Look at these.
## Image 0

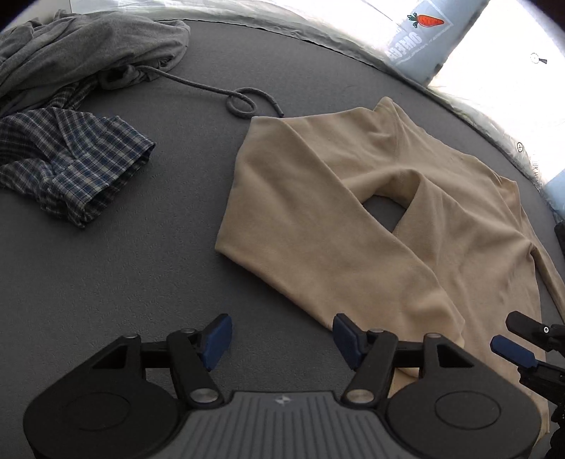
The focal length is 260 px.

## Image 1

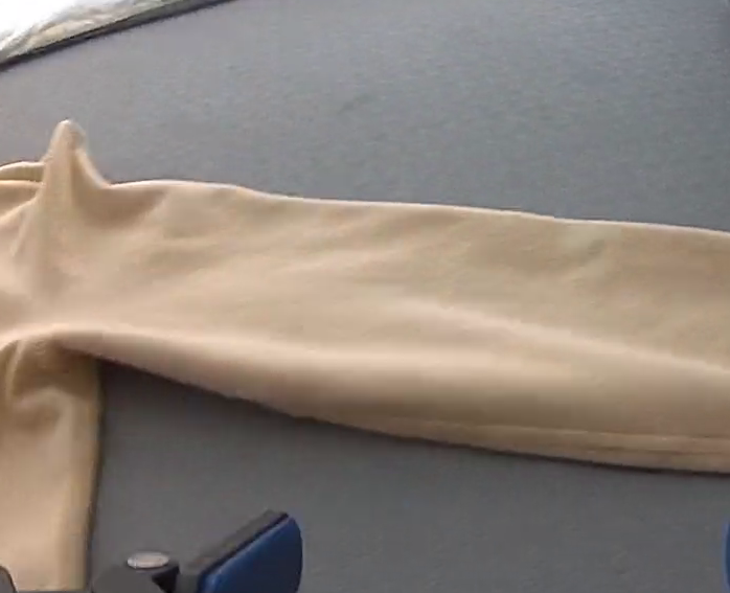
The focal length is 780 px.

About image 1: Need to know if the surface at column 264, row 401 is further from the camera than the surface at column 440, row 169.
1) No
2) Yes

1) No

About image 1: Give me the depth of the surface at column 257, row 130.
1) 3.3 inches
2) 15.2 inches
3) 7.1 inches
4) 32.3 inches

2) 15.2 inches

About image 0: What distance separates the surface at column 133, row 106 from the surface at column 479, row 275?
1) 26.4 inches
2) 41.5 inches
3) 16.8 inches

3) 16.8 inches

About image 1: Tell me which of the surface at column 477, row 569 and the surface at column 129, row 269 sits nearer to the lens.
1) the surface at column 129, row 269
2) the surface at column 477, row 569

2) the surface at column 477, row 569

